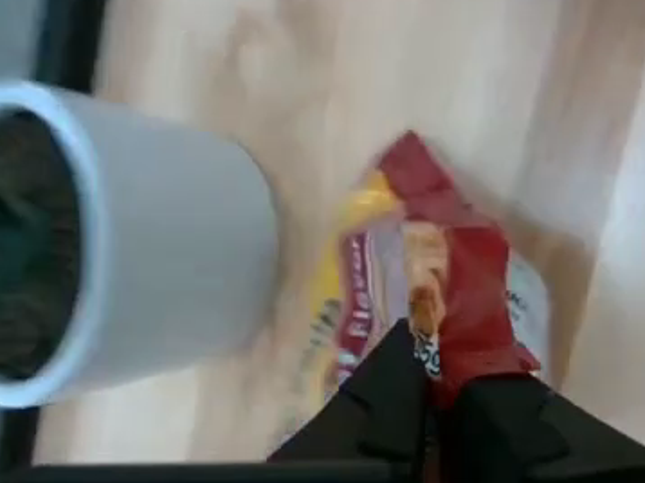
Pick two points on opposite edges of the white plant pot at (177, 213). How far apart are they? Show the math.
Physical size ≈ 8.6 cm
Edges: (96, 388), (112, 105)
Size in the image = √((112 − 96)² + (388 − 105)²) = 283 px
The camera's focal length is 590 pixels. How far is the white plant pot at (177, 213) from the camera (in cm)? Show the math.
Depth = focal length × physical size / size in the image = 590 × 8.6 / 283 = 17.9 cm
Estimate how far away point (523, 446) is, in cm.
6.1
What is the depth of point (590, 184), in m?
0.172
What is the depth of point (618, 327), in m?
0.167
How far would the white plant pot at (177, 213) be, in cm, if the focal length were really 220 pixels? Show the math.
Depth = focal length × physical size / size in the image = 220 × 8.6 / 283 = 6.7 cm
